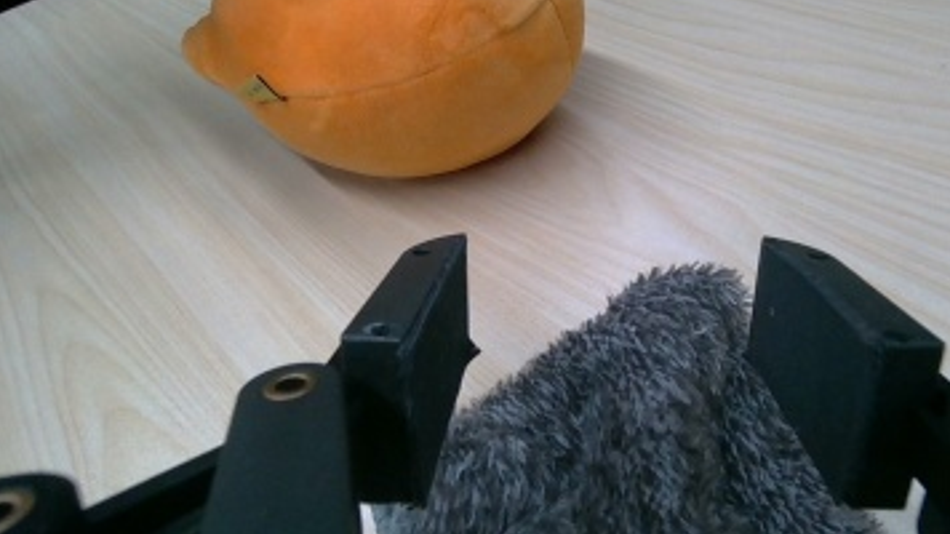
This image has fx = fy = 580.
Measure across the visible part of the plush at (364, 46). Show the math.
Real size ≈ 15.2 cm
Opposite edges: (182, 46), (580, 46)
Size in pixels = 580 - 182 = 398 px
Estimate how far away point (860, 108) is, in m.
0.240
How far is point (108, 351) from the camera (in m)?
0.210
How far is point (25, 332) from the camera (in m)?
0.221
